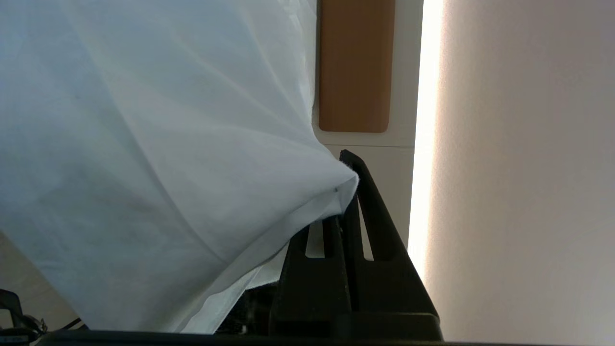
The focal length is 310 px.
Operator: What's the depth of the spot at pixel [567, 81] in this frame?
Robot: around 111.7 centimetres
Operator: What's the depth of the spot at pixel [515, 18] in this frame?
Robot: around 114.0 centimetres
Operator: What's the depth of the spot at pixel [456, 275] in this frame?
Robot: around 130.3 centimetres
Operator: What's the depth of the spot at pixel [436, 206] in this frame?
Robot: around 129.1 centimetres
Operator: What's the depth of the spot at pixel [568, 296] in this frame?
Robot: around 120.1 centimetres
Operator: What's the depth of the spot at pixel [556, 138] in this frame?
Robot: around 114.6 centimetres
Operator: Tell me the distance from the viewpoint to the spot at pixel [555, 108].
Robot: around 113.7 centimetres
